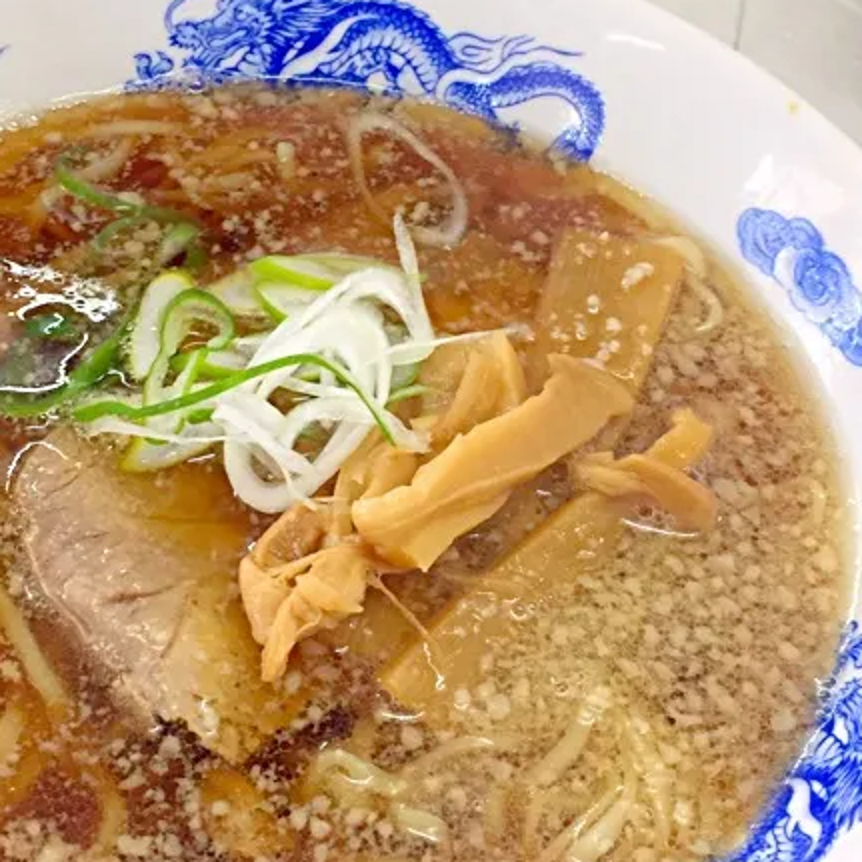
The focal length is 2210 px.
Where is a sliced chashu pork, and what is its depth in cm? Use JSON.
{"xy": [149, 593], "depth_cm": 31.7}
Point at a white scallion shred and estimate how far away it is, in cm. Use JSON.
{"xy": [299, 393], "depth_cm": 33.1}
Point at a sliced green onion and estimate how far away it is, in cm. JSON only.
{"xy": [65, 385], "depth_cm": 33.7}
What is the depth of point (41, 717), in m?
0.30
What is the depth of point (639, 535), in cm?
32.3
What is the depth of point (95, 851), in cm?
29.0
